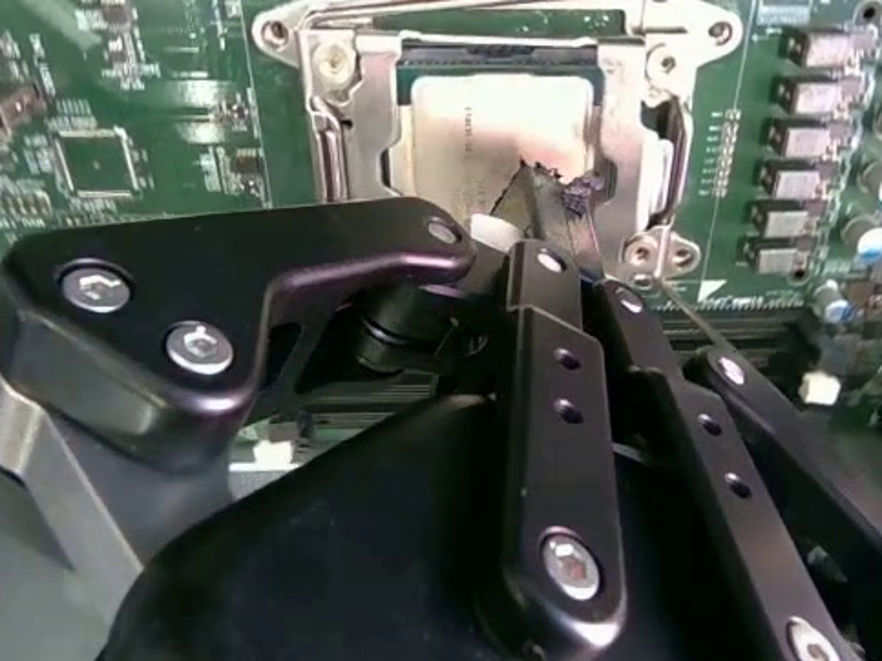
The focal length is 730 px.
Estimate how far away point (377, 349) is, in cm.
10.8
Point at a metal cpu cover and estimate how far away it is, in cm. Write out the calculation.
Pixel: (490, 103)
Edges: (254, 33), (691, 140)
Apparent span = sqrt((691 - 254)^2 + (140 - 33)^2) = 450 px
True span: about 9.6 cm
Distance from the camera = focal length * true span / apparent span = 730 * 9.6 / 450 = 15.6 cm
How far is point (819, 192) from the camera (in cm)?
17.4
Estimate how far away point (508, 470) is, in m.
0.071
